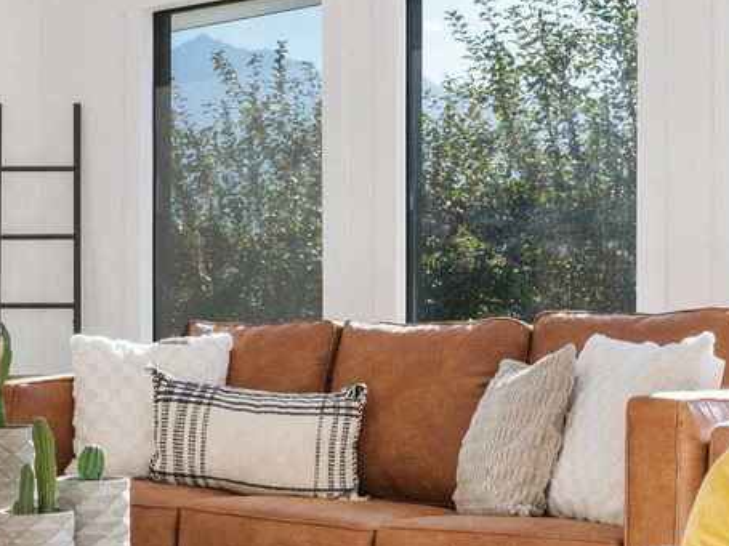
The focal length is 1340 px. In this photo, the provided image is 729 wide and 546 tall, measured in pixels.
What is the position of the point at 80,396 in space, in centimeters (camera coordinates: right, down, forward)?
(-83, 36, 386)

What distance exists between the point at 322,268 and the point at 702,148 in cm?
140

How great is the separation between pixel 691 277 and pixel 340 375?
3.60 ft

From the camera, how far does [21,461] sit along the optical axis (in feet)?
8.12

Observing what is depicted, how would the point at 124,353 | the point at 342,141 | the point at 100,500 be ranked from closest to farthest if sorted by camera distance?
the point at 100,500 → the point at 124,353 → the point at 342,141

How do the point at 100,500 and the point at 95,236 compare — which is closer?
the point at 100,500

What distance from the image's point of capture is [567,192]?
4440 mm

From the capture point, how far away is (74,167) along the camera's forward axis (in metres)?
5.35

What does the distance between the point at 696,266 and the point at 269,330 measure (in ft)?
4.15

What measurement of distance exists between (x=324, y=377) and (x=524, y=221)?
102cm

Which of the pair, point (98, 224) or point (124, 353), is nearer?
point (124, 353)

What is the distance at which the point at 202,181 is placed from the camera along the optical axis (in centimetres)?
526

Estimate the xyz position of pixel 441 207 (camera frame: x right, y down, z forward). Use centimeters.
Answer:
(26, -22, 469)

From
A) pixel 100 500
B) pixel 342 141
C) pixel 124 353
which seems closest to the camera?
pixel 100 500

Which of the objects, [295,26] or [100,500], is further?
[295,26]

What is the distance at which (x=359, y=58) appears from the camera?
4796mm

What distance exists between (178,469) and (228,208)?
1739 mm

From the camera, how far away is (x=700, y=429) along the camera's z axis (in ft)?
8.72

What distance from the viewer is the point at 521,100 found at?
179 inches

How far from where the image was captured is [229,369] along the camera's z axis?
13.1 feet

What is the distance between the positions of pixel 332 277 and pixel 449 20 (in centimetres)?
97

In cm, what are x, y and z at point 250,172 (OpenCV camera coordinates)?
(-44, -39, 515)

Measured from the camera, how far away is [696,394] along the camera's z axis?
9.05ft
